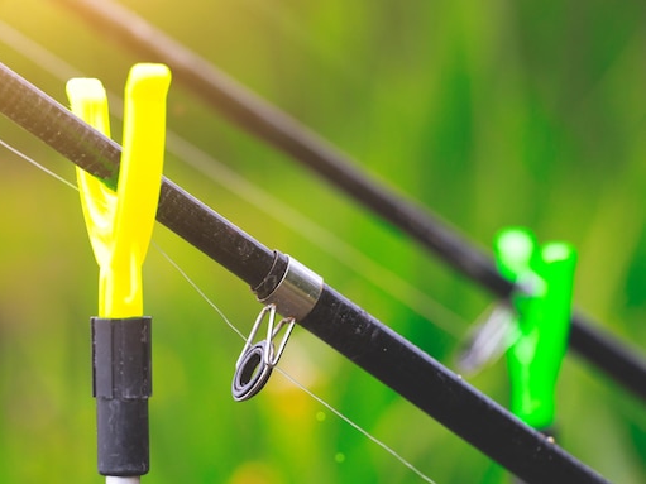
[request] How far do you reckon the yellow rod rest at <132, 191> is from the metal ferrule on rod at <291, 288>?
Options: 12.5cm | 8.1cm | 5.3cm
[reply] 5.3cm
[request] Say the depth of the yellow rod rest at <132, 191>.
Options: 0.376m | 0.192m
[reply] 0.376m
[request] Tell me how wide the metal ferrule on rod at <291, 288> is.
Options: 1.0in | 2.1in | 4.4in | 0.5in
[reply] 0.5in
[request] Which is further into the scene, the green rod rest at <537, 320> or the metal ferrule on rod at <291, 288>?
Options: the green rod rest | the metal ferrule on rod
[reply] the green rod rest
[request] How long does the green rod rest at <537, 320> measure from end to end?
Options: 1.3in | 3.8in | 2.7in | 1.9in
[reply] 2.7in
